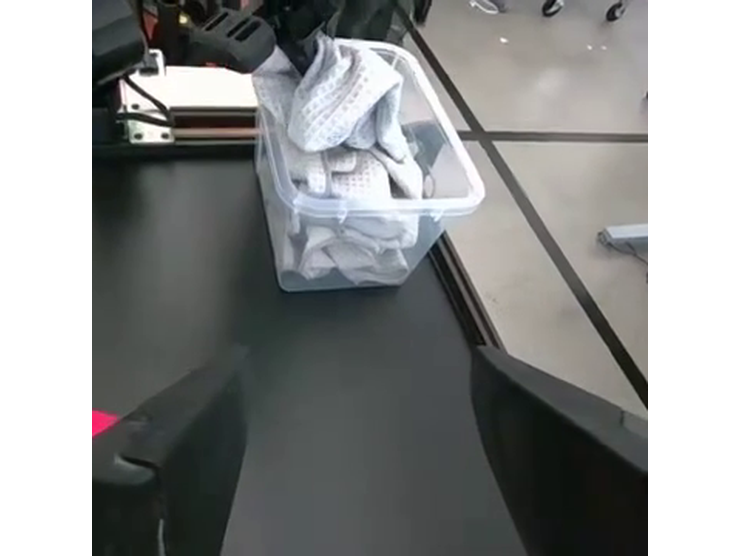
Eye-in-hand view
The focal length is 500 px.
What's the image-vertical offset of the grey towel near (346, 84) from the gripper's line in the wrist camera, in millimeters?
64 up
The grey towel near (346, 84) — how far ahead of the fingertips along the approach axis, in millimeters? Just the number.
336
